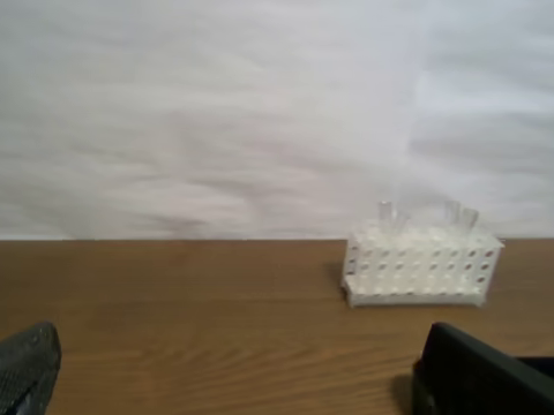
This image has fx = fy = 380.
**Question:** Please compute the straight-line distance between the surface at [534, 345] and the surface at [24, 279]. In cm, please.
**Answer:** Straight line: 66.3 cm.

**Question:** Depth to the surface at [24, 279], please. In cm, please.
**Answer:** About 50.5 cm.

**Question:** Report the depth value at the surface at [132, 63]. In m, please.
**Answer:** I'd estimate 0.522 m.

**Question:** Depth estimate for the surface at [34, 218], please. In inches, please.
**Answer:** 23.4 in, roughly.

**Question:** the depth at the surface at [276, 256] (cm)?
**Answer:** Roughly 61.0 cm.

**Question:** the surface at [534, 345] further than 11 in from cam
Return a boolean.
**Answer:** True

